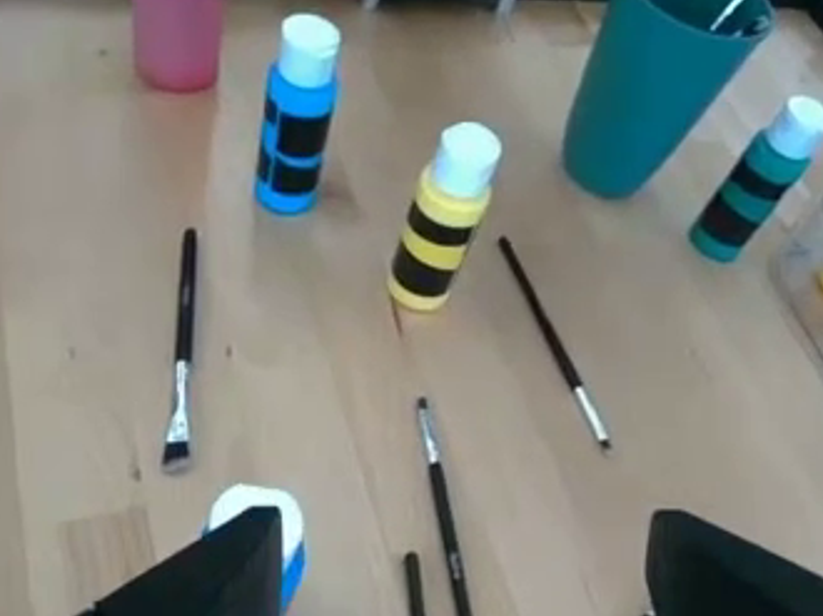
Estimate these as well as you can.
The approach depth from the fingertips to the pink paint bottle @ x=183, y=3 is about 0.383 metres.
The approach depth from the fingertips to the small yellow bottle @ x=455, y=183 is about 0.271 metres.
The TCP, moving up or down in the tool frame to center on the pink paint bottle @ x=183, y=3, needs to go 0.105 metres up.
